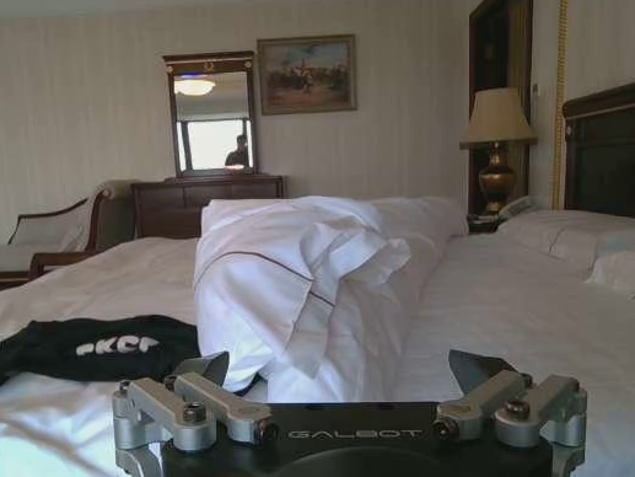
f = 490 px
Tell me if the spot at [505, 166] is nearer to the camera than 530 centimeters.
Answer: yes
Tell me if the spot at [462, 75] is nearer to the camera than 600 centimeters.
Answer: yes
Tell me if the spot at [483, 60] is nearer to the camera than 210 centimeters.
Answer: no
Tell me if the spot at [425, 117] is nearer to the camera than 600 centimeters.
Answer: yes
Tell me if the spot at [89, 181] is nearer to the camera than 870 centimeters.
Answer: yes
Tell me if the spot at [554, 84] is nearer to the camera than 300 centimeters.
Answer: yes
